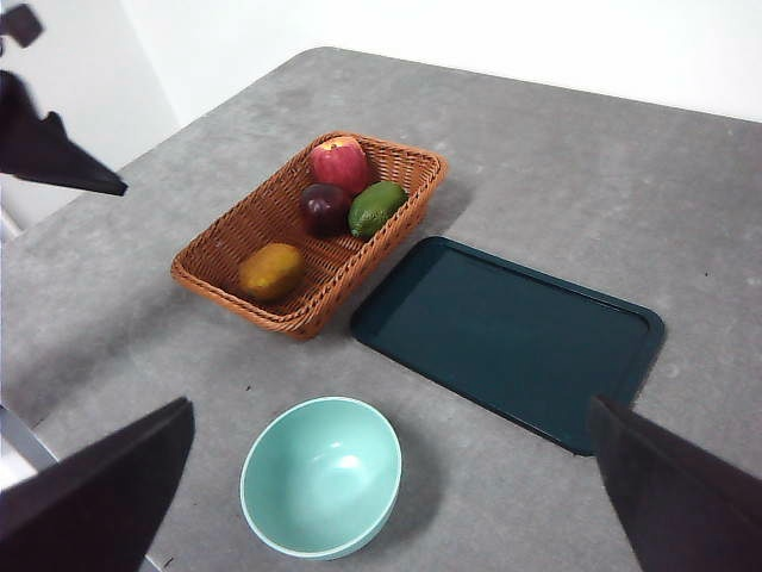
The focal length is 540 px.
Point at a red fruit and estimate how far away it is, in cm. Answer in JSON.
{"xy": [339, 161], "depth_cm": 63.6}
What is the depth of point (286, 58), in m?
1.13
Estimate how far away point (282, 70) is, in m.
0.99
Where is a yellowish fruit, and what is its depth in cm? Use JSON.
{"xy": [272, 269], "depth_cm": 55.4}
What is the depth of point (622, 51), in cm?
73.0
